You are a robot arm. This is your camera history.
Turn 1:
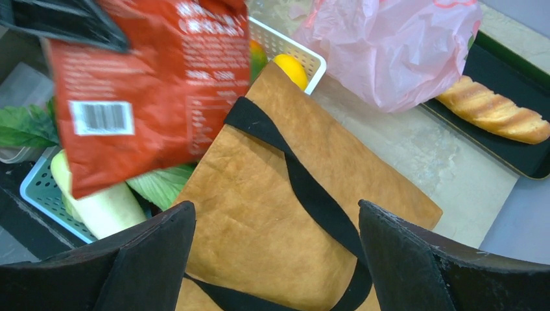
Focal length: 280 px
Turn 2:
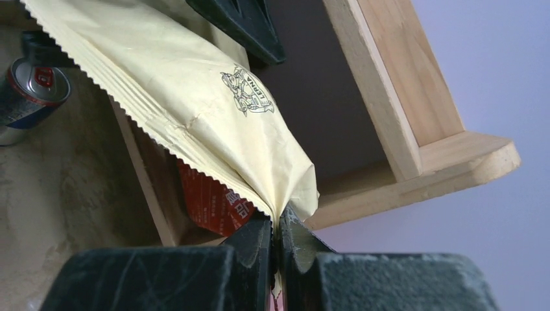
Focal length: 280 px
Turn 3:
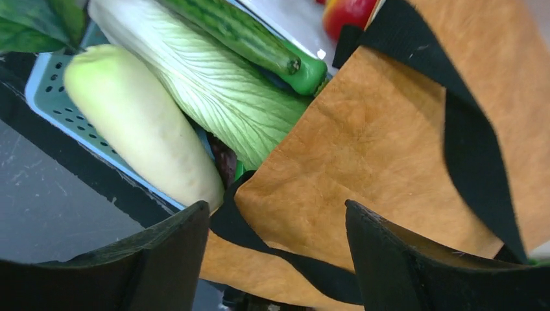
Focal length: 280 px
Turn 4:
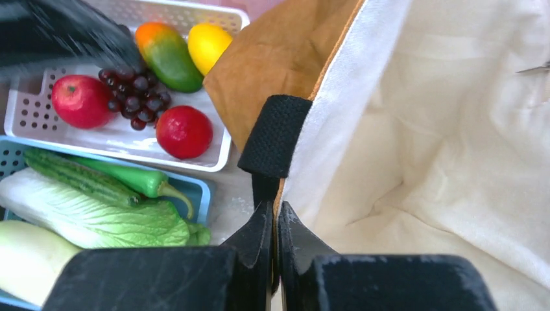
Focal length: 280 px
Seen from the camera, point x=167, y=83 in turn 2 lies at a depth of 107 mm.
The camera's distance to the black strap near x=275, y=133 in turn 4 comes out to 124 mm.
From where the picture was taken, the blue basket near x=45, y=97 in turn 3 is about 298 mm away.
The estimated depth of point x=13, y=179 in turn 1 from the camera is 499 mm.
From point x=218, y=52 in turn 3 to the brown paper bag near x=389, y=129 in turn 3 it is 162 mm.
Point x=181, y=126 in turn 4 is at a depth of 368 mm.
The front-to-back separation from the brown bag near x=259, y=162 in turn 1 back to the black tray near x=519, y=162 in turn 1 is 168 mm.
